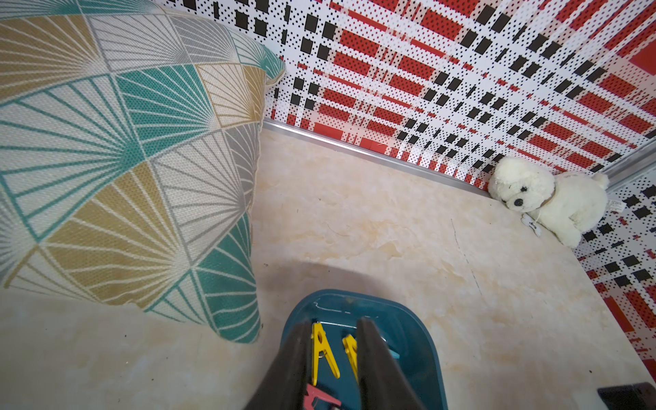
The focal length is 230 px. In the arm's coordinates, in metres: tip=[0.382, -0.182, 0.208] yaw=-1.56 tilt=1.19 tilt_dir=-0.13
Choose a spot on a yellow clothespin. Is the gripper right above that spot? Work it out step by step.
Yellow clothespin: pixel (320, 347)
Where the gripper would land: (266, 378)
Error right in the picture ≈ 0.054 m
Error up in the picture ≈ 0.027 m
Picture right, in the arm's axes = (cos(yaw), sin(yaw)) = (cos(-1.56), sin(-1.56)) = (0.011, -1.000)
Picture up, in the arm's axes = (-sin(yaw), cos(yaw)) = (1.000, 0.011)
Move = error right × picture right + error up × picture up = 0.054 × (0.011, -1.000) + 0.027 × (1.000, 0.011) = (0.028, -0.054) m
Goal = tip + move = (0.382, -0.182) + (0.028, -0.054) = (0.410, -0.236) m
Length of the move = √(0.028² + (-0.054)²) = 0.061 m
Lined up (within 0.02 m)? 0.061 ≥ 0.02, so no
